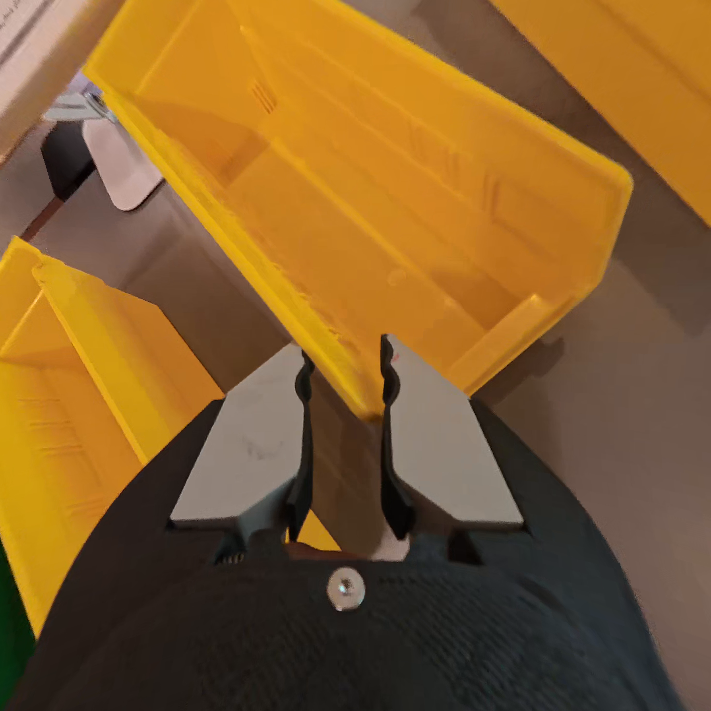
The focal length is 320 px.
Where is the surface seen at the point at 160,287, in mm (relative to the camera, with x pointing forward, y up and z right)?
(296, 62, -182)

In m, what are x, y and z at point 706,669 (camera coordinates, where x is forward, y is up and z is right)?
(0.143, -0.141, 0.157)

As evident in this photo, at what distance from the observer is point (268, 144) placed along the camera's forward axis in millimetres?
273

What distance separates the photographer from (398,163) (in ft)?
0.623

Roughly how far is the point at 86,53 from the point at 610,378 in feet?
1.193

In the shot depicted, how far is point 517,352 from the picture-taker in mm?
148

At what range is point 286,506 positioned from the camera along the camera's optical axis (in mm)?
69

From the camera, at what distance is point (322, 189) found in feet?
0.816

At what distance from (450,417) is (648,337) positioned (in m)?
0.150

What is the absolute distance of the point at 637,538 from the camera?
157mm

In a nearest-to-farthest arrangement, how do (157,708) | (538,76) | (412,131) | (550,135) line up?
1. (157,708)
2. (550,135)
3. (412,131)
4. (538,76)

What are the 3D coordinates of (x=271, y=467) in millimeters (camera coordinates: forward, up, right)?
(73, -26, -20)

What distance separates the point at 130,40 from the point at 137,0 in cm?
2.0

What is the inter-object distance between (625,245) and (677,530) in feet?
0.474

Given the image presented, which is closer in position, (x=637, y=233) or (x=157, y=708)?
(x=157, y=708)

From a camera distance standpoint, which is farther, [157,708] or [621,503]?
[621,503]

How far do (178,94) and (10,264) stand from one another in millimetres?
161

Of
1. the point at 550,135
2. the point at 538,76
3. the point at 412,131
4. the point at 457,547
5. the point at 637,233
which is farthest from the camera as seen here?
the point at 538,76

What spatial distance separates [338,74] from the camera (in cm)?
17.2

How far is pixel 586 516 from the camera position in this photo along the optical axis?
0.064 meters

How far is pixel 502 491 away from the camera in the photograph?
2.69 inches

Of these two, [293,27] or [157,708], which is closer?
[157,708]

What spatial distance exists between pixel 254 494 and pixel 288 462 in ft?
0.034
